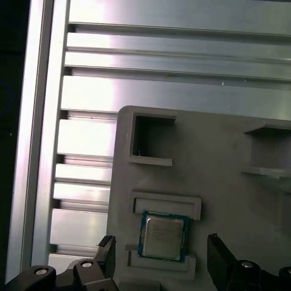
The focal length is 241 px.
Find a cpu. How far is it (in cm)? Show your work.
Location: (163, 237)
Edges: (139, 233), (187, 239)
Apparent span = √((187 - 139)² + (239 - 233)²) = 48 px
True span ≈ 3.8 cm
Distance = focal length · true span / apparent span = 241 · 3.8 / 48 = 19.1 cm
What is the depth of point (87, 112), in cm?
21.5
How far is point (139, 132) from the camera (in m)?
0.190
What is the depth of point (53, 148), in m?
0.214
